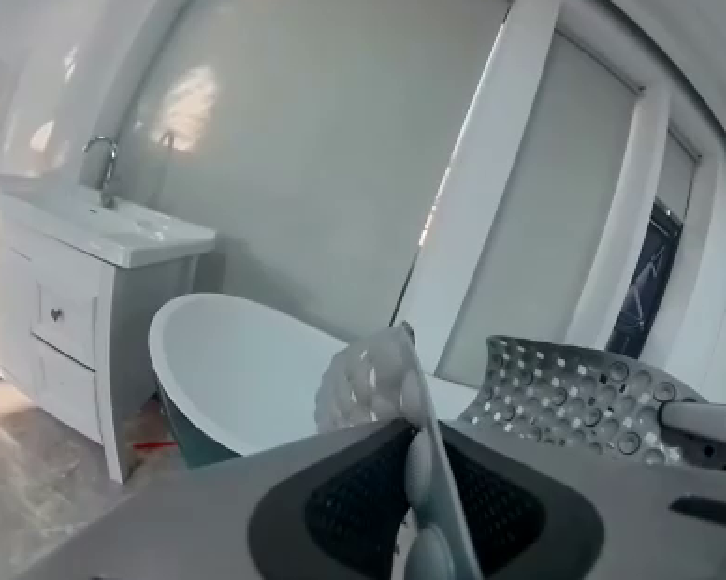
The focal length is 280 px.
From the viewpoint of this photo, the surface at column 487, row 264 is 49.8 in away.
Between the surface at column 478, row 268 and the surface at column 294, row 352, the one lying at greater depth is the surface at column 478, row 268.
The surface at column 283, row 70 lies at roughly 41.6 in from the camera.
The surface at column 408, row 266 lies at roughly 49.8 in from the camera.
